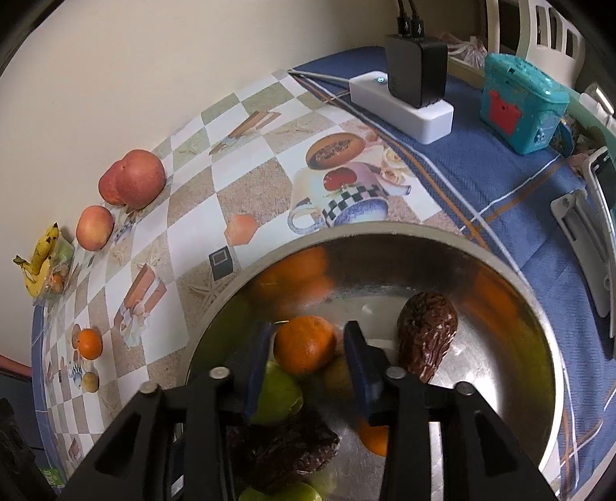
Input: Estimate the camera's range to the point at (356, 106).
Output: ~9.3 in
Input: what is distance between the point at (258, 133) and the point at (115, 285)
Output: ~10.0 in
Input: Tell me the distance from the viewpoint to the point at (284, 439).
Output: ~3.6 in
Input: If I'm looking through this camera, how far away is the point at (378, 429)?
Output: ~3.4 in
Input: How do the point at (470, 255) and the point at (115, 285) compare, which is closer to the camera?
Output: the point at (470, 255)
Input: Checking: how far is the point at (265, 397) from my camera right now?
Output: ~4.2 in
